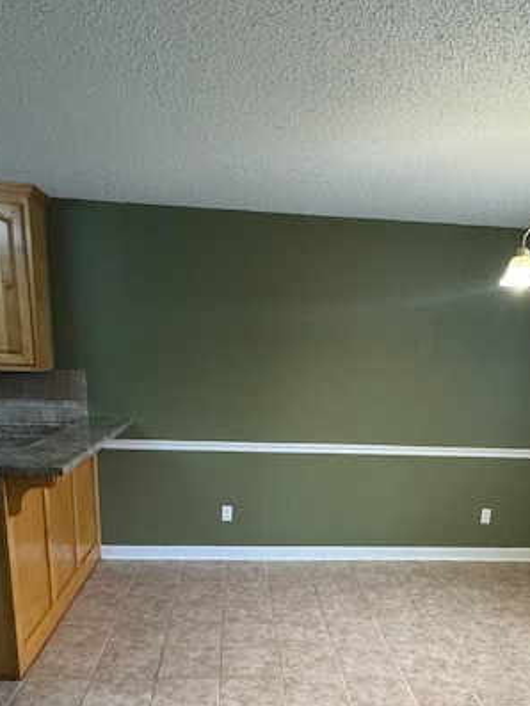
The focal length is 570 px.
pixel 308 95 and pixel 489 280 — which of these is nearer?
pixel 308 95

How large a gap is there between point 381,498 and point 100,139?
9.66 ft

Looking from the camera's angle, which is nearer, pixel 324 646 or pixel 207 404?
pixel 324 646

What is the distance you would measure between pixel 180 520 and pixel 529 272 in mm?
2939

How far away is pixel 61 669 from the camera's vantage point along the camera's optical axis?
263 cm

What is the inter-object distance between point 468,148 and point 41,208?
2.67 m

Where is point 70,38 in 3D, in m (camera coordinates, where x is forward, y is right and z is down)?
(2.04, -0.56, -0.85)

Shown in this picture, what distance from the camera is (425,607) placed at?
3454 millimetres

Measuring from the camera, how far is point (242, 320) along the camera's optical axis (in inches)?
170

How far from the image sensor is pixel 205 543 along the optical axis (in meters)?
4.26

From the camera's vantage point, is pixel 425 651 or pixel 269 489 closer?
pixel 425 651

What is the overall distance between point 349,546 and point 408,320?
1782 mm

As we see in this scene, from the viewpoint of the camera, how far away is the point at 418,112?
2.42 meters

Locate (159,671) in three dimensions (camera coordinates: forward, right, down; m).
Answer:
(2.63, -0.55, 1.62)

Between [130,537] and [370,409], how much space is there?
2.09 m

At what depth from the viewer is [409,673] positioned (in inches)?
104

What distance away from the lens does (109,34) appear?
200cm

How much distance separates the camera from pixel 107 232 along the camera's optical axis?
4.27m

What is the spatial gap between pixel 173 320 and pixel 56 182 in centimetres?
104

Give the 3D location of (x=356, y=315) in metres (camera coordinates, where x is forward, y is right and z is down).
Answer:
(4.37, 0.68, -0.20)

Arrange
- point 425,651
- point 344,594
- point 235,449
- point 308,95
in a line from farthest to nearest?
point 235,449, point 344,594, point 425,651, point 308,95

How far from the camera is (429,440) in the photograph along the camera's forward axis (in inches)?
172

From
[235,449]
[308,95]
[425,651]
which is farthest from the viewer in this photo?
[235,449]
